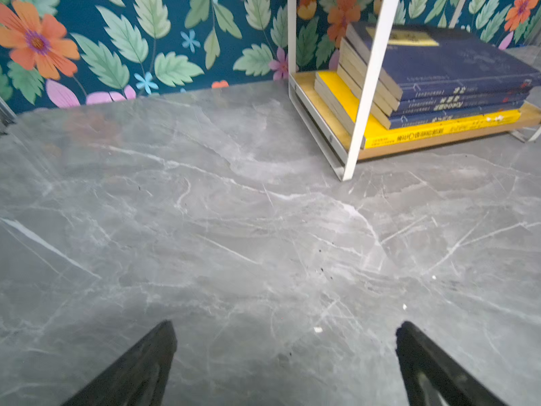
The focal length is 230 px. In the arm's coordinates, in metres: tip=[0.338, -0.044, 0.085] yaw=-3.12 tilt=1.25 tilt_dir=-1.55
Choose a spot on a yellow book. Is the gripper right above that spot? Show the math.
Yellow book: at (330, 86)
Spot straight below the gripper: (289, 371)
Error right in the picture: about 0.052 m
Error up in the picture: about 0.265 m
Picture right, in the arm's axes = (cos(yaw), sin(yaw)) = (cos(-3.12), sin(-3.12)) = (-1.000, -0.022)
Picture up, in the arm's axes = (-sin(yaw), cos(yaw)) = (0.022, -1.000)
Move = error right * picture right + error up * picture up = 0.052 * (-1.000, -0.022) + 0.265 * (0.022, -1.000) = (-0.046, -0.266) m
Target = tip + move = (0.338, -0.044) + (-0.046, -0.266) = (0.292, -0.310) m
Distance to move = sqrt((-0.046)^2 + (-0.266)^2) = 0.270 m
Lined up (within 0.02 m)? 0.270 >= 0.02, so no
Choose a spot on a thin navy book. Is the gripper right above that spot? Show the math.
Thin navy book: at (400, 121)
Spot straight below the gripper: (289, 371)
Error right in the picture: about 0.115 m
Error up in the picture: about 0.191 m
Picture right, in the arm's axes = (cos(yaw), sin(yaw)) = (cos(-3.12), sin(-3.12)) = (-1.000, -0.022)
Picture up, in the arm's axes = (-sin(yaw), cos(yaw)) = (0.022, -1.000)
Move = error right * picture right + error up * picture up = 0.115 * (-1.000, -0.022) + 0.191 * (0.022, -1.000) = (-0.111, -0.194) m
Target = tip + move = (0.338, -0.044) + (-0.111, -0.194) = (0.227, -0.238) m
Distance to move = sqrt((-0.111)^2 + (-0.194)^2) = 0.224 m
Lined up (within 0.02 m)? 0.224 >= 0.02, so no
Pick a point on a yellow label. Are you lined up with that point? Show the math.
Yellow label: at (402, 37)
Spot straight below the gripper: (289, 371)
Error right in the picture: about 0.141 m
Error up in the picture: about 0.302 m
Picture right, in the arm's axes = (cos(yaw), sin(yaw)) = (cos(-3.12), sin(-3.12)) = (-1.000, -0.022)
Picture up, in the arm's axes = (-sin(yaw), cos(yaw)) = (0.022, -1.000)
Move = error right * picture right + error up * picture up = 0.141 * (-1.000, -0.022) + 0.302 * (0.022, -1.000) = (-0.134, -0.305) m
Target = tip + move = (0.338, -0.044) + (-0.134, -0.305) = (0.204, -0.349) m
Distance to move = sqrt((-0.134)^2 + (-0.305)^2) = 0.333 m
Lined up (within 0.02 m)? 0.333 >= 0.02, so no
